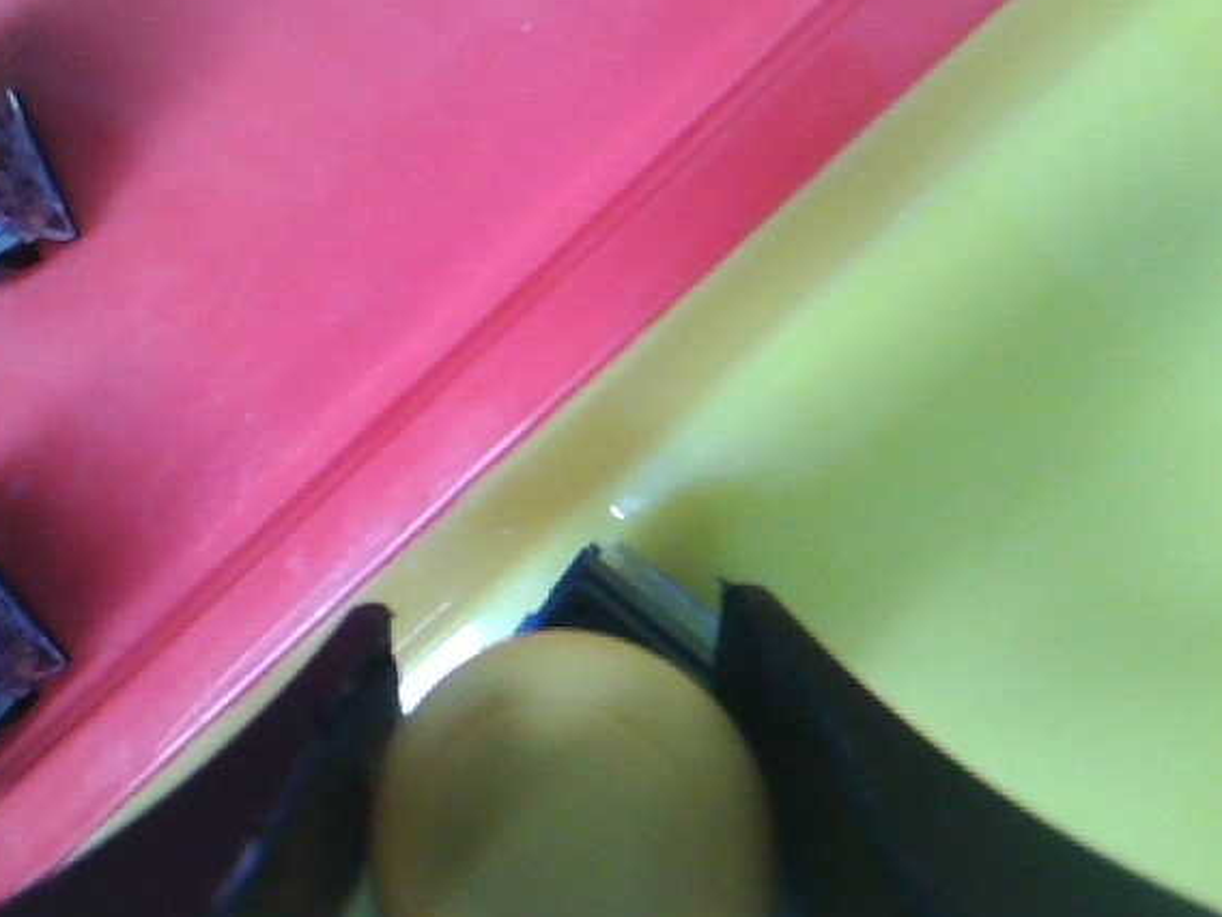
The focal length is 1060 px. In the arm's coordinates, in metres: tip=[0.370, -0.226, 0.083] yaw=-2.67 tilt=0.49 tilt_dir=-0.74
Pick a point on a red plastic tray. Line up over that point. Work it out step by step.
Red plastic tray: pixel (394, 156)
Where the gripper would land: (575, 679)
Error right in the image ≈ -0.042 m
Error up in the image ≈ 0.082 m
Image right, in the arm's axes = (cos(yaw), sin(yaw)) = (cos(-2.67), sin(-2.67)) = (-0.891, -0.454)
Image up, in the arm's axes = (-sin(yaw), cos(yaw)) = (0.454, -0.891)
Move = error right · image right + error up · image up = -0.042 · (-0.891, -0.454) + 0.082 · (0.454, -0.891) = (0.075, -0.054) m
Target = tip + move = (0.370, -0.226) + (0.075, -0.054) = (0.445, -0.280) m
Length of the move = √(0.075² + (-0.054)²) = 0.092 m
Lined up before the move (within 0.02 m)? 0.092 ≥ 0.02, so no
